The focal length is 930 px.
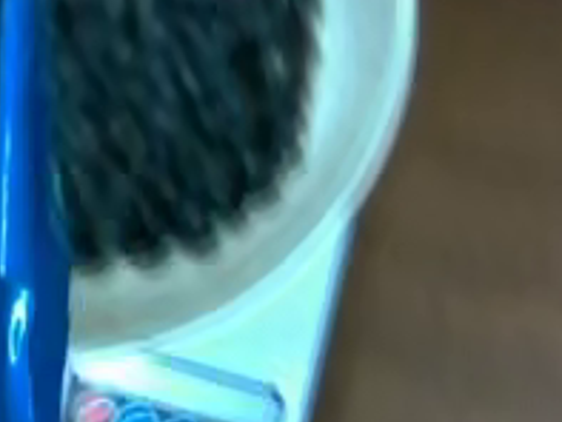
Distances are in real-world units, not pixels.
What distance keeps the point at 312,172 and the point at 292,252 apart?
0.161 feet

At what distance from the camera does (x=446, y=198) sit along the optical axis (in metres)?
0.31

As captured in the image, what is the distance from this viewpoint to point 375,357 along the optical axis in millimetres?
314

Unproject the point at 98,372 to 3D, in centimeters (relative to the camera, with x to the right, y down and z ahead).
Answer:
(-5.8, 5.2, 29.7)

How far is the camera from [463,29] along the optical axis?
1.026 ft

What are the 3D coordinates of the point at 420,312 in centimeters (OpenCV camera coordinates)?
(4.0, 3.1, 31.3)

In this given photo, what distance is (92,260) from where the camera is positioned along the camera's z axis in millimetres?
267

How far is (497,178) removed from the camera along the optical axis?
31.2 cm

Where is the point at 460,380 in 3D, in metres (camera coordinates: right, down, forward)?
(0.051, 0.051, 0.312)

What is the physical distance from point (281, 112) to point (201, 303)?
2.52 inches

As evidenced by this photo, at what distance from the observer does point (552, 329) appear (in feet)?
1.02

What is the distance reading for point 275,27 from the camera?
0.867 feet

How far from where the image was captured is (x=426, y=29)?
1.029ft

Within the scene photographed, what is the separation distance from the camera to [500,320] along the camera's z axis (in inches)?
12.28
